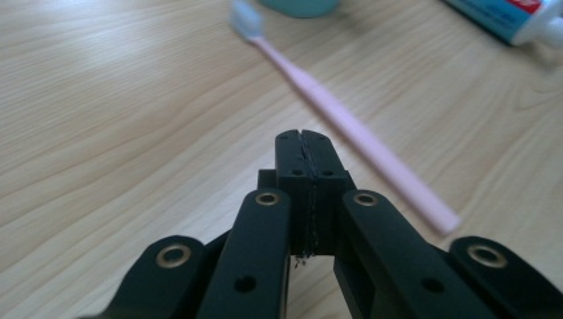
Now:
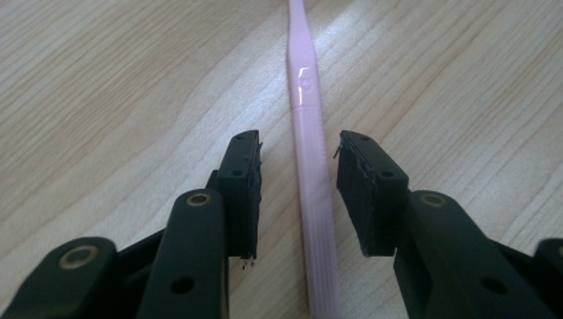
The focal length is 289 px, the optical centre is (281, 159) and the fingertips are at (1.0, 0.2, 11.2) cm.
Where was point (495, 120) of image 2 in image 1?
[425, 144]
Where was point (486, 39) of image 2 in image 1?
[410, 95]
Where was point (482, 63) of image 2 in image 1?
[410, 108]
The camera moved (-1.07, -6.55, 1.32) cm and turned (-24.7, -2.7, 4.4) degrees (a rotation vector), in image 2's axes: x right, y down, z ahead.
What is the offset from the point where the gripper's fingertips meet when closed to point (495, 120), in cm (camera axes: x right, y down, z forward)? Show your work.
Same point in image 1: (425, 144)
Lens distortion: small
Corrected for the turn = (425, 144) rotated by (24.7, 2.7, -4.4) degrees = (457, -9)
Shift in y = -9 - 120 = -129 px
Pixels from centre = -9 - 159 = -168 px
Depth = (focal length · move down - pixels from centre · move ahead) / shift = (289 · (-6.55) - (-168) · 1.32) / (-129) = (-1892.95 - (-221.76)) / (-129) = -1671.19 / (-129) = 13.0 cm
Right of the camera ≈ 9.8 cm
Down from the camera ≈ -1.8 cm
From the fingertips = (right, down, depth) - fingertips = (9.8, -1.8, 13.0) - (1.0, 0.2, 11.2) = (8.8, -2.0, 1.8) cm
Between the fingers? no
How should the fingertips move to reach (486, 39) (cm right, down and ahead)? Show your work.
Same point in image 1: (410, 95)
Lens distortion: small
Corrected for the turn = (410, 95) rotated by (24.7, 2.7, -4.4) degrees = (448, -79)
Shift in y = -79 - 39 = -118 px
Pixels from centre = -79 - 159 = -238 px
Depth = (focal length · move down - pixels from centre · move ahead) / shift = (289 · (-6.55) - (-238) · 1.32) / (-118) = (-1892.95 - (-314.16)) / (-118) = -1578.79 / (-118) = 13.4 cm
Right of the camera ≈ 9.6 cm
Down from the camera ≈ -5.7 cm
From the fingertips = (right, down, depth) - fingertips = (9.6, -5.7, 13.4) - (1.0, 0.2, 11.2) = (8.6, -5.9, 2.2) cm
Between the fingers? no
